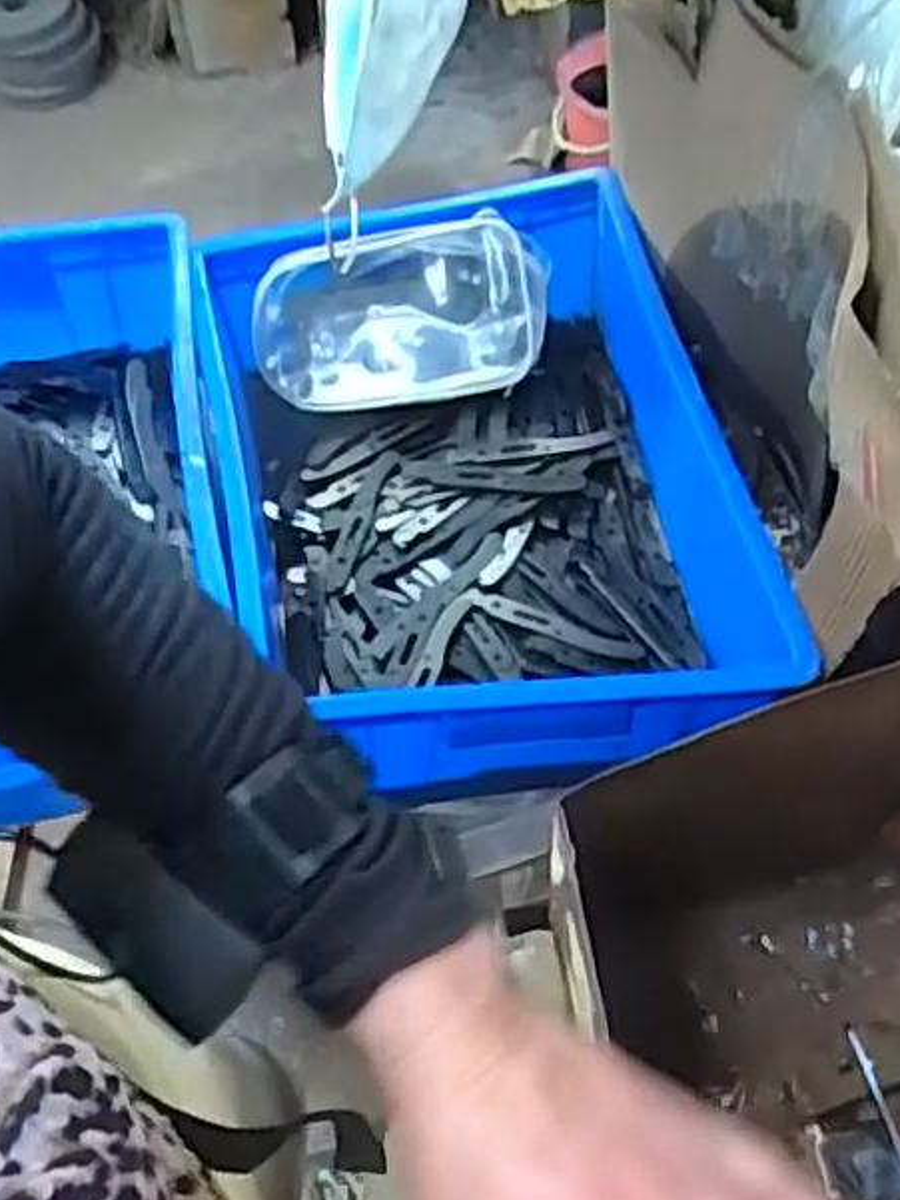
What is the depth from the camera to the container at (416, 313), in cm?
78.0
